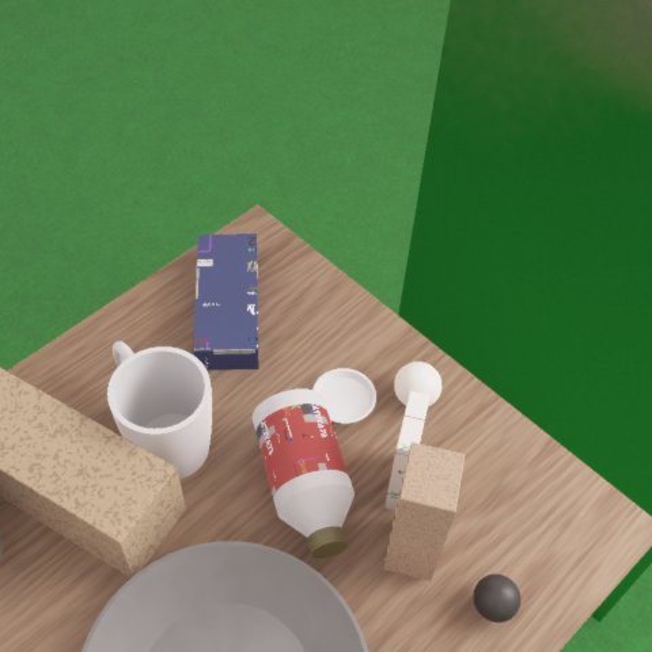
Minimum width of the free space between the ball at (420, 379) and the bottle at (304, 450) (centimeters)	6.9
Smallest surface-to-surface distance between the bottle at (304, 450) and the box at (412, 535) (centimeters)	3.1
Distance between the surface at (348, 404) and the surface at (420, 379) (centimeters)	7.3
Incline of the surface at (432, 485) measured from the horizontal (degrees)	0
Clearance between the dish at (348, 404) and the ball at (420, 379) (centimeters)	1.8
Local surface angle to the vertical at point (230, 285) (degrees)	90
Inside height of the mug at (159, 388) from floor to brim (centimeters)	9.0
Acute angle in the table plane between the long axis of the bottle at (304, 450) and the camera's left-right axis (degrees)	74
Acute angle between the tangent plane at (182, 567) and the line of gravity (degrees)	59
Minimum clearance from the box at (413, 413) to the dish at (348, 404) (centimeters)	4.2
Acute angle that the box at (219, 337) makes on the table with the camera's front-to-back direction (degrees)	6
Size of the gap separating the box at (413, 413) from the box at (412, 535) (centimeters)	0.7
